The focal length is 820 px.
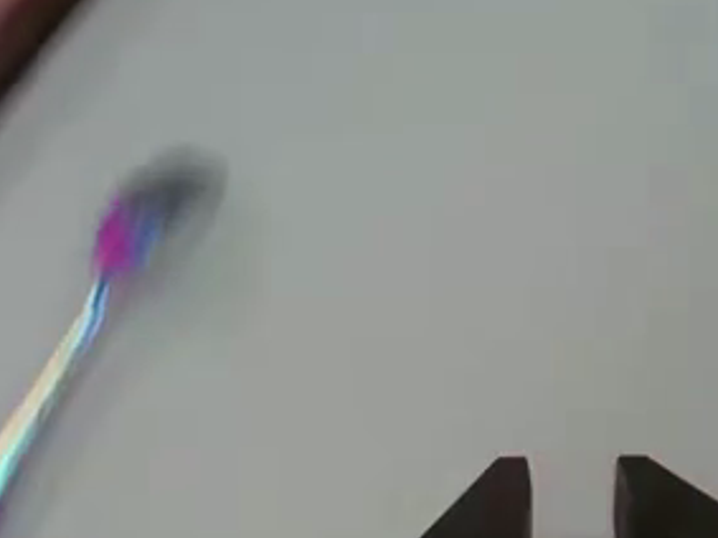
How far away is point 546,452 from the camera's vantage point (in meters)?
0.28

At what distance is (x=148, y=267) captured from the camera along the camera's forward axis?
338 mm

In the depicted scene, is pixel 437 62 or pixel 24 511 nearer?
pixel 24 511

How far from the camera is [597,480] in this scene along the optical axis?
0.892 ft

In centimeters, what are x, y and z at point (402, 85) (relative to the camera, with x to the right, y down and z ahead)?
(2.1, -8.0, 37.2)

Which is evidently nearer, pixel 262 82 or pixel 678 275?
pixel 678 275

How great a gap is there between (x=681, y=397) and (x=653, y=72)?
6.14 inches

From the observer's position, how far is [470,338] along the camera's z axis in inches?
12.04

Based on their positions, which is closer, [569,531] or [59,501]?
[569,531]

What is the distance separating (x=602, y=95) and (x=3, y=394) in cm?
26.7

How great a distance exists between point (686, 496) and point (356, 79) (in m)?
0.31

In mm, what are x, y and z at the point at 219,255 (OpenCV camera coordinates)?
(-53, -5, 337)

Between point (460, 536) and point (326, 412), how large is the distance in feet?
0.73

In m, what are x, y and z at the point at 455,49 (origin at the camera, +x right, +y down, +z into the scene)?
(0.045, -0.099, 0.379)

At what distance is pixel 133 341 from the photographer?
0.32 meters

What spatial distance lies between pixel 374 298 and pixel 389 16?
14.8 cm

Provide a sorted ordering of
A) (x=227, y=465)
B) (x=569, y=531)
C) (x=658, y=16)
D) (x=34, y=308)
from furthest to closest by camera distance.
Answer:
1. (x=658, y=16)
2. (x=34, y=308)
3. (x=227, y=465)
4. (x=569, y=531)

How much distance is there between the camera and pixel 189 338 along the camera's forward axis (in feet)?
1.05

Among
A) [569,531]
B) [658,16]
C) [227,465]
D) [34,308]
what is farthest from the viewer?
[658,16]

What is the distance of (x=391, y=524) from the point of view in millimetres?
274

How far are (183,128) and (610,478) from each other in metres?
0.23

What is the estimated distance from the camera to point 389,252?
329 mm

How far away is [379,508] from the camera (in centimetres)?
27.7
